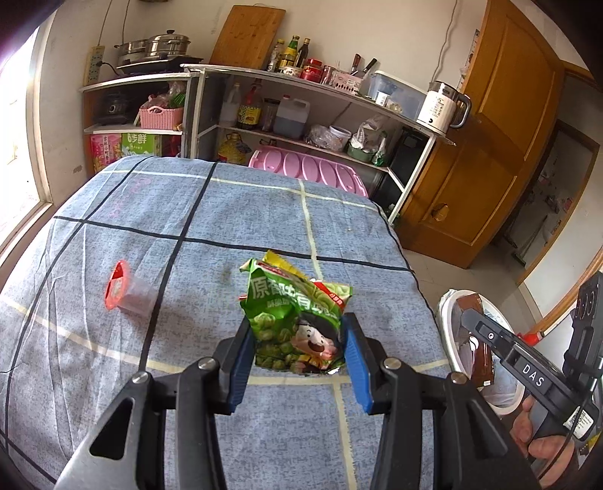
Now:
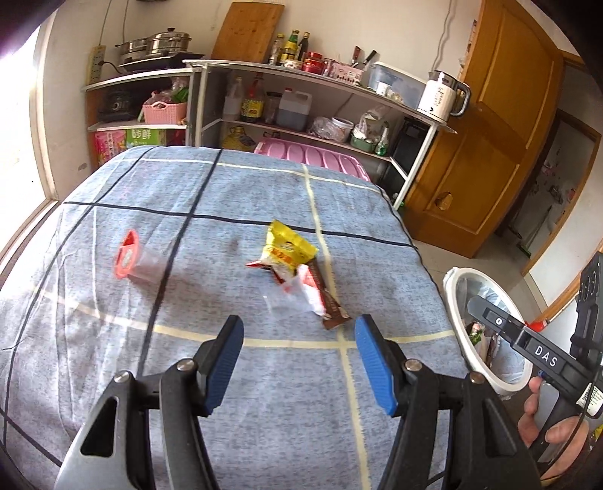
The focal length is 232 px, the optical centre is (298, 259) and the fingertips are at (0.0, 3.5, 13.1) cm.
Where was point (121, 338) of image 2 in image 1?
[115, 372]
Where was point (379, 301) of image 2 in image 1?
[374, 333]
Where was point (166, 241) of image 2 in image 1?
[156, 268]
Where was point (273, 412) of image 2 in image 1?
[267, 448]
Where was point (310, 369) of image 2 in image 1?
[303, 406]
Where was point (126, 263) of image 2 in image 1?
[116, 292]
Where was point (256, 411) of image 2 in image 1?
[251, 446]
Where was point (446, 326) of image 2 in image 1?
[440, 355]
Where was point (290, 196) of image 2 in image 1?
[285, 217]
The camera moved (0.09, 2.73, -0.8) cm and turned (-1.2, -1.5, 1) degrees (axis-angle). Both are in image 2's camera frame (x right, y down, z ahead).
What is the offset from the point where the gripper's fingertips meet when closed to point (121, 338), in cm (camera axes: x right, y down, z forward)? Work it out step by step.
In image 1: (115, 372)
Lens distortion: too large to triangulate
Depth by eye ~ 14.4 cm
Right of the camera ~ -14.7 cm
Down from the camera ~ 6.6 cm
Offset = (right, down, depth) - fingertips = (-14.7, 6.6, 14.4) - (0.0, 3.5, 13.1) = (-14.7, 3.1, 1.3) cm
Between the fingers? no
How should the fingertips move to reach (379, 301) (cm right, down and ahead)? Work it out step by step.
In image 1: (374, 333)
Lens distortion: too large to triangulate
Depth by eye ~ 23.9 cm
Right of the camera ~ 8.9 cm
Down from the camera ~ 4.6 cm
Offset = (right, down, depth) - fingertips = (8.9, 4.6, 23.9) - (0.0, 3.5, 13.1) = (8.9, 1.1, 10.8) cm
Between the fingers? no
